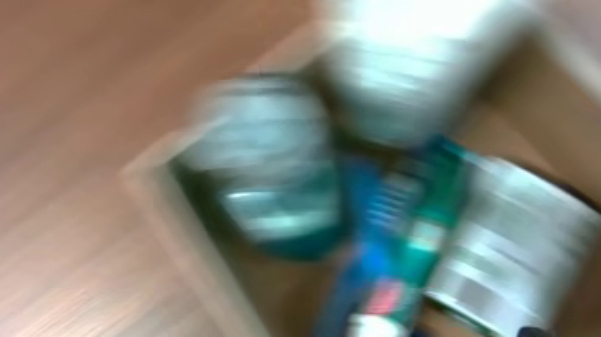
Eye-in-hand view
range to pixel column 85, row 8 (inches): 14.7
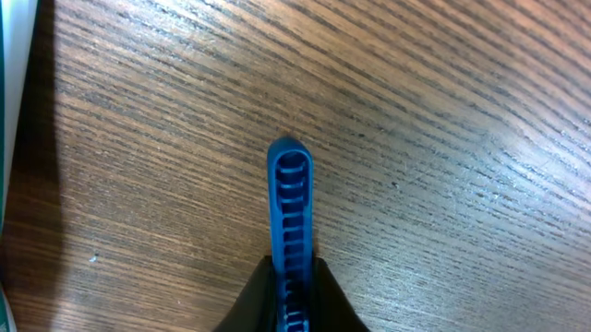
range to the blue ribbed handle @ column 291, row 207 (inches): 3.3
